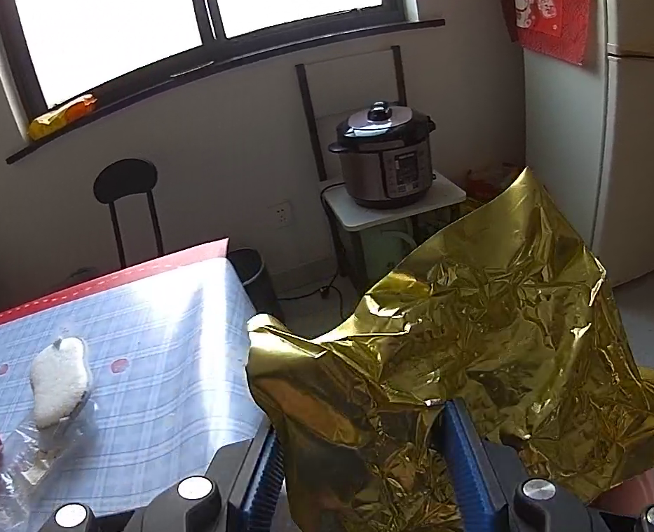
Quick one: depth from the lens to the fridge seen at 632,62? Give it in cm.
The depth is 88 cm.
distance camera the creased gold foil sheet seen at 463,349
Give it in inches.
The camera is 5 in from the creased gold foil sheet seen at 463,349.
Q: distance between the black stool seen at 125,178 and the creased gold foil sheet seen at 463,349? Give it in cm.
They're about 128 cm apart.
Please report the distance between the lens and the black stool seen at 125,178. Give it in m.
Roughly 1.18 m from the viewpoint.
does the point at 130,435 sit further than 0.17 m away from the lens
Yep
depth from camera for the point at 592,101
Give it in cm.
It's about 104 cm away.
